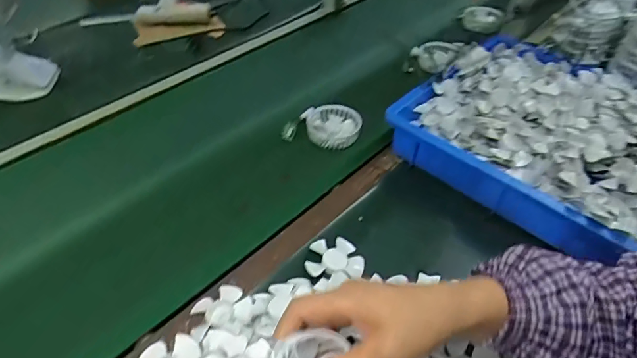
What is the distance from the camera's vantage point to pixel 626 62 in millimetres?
730

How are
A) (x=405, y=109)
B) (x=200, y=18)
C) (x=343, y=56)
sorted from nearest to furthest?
(x=405, y=109), (x=200, y=18), (x=343, y=56)

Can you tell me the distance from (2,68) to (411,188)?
2.504ft

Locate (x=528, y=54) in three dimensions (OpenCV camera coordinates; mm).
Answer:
(382, -225, 763)

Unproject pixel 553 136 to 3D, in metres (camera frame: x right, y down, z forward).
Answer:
(0.352, -0.063, 0.627)

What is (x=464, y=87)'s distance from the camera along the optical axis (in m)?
0.726

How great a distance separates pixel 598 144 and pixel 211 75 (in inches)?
26.41

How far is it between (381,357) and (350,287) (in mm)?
54

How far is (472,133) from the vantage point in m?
0.669

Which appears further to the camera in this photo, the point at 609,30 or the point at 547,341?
the point at 609,30

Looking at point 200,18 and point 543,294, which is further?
point 200,18

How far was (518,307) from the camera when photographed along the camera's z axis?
32.4 cm

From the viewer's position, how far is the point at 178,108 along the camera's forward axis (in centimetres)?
81.8

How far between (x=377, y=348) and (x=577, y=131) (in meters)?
0.521

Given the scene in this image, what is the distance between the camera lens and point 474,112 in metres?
0.684

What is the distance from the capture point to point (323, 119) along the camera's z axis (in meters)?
0.744

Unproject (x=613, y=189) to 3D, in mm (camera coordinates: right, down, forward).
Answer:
(419, 15, 596)

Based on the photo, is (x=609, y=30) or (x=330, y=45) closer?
(x=609, y=30)

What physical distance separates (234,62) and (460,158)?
505mm

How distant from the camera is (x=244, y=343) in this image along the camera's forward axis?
16.52 inches

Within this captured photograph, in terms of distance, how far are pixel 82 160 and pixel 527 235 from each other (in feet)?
2.409

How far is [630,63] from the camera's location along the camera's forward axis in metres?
0.727

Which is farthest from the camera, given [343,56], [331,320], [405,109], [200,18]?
[343,56]
